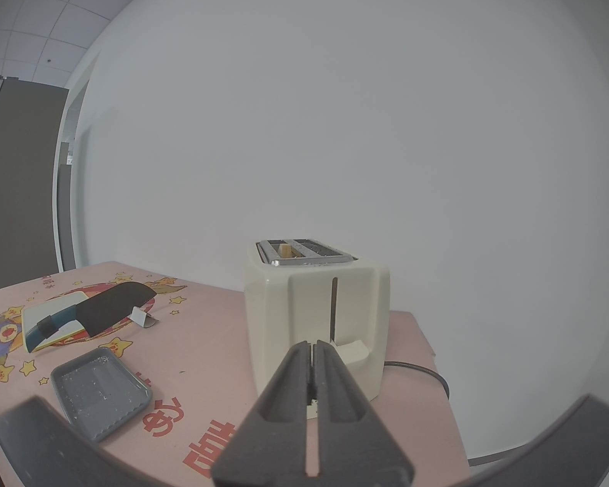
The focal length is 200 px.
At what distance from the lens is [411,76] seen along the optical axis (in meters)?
0.312

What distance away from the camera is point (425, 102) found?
0.313m

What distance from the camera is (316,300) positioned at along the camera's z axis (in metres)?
0.148

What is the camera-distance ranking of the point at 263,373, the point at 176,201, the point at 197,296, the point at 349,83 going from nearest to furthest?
the point at 263,373
the point at 349,83
the point at 197,296
the point at 176,201

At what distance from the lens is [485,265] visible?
316 mm

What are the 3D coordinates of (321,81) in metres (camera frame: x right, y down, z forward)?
(0.036, -0.365, 0.371)

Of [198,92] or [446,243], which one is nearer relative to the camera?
[446,243]

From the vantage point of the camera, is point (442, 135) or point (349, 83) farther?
point (349, 83)

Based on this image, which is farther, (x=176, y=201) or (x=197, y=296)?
(x=176, y=201)

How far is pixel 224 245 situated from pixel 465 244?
21.75 inches

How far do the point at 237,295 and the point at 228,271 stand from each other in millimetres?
70

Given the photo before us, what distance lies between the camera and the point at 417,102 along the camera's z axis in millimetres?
318

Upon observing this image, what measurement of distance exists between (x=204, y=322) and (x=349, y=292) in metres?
0.317

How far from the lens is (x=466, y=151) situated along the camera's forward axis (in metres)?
0.301

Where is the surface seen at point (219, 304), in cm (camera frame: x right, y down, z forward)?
(-19.1, 13.8, 42.2)

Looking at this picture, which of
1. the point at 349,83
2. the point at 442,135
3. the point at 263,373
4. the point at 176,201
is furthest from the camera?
the point at 176,201

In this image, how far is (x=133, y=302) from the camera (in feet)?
1.034

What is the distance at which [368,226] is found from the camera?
0.385 m

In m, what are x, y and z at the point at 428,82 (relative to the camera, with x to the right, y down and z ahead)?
(0.260, -0.345, 0.303)

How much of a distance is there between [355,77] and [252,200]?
368mm

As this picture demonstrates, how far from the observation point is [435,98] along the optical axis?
0.304 metres

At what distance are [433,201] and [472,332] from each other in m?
0.313

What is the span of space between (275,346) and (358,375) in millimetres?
92
